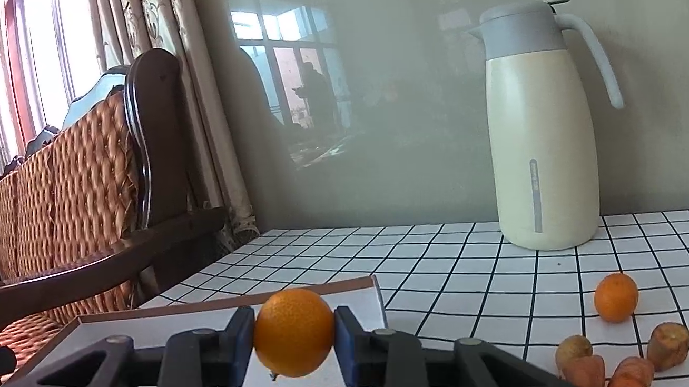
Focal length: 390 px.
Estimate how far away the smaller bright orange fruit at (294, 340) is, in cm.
13.4
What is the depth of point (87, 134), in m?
0.771
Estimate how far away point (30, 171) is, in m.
1.103
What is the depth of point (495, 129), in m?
0.385
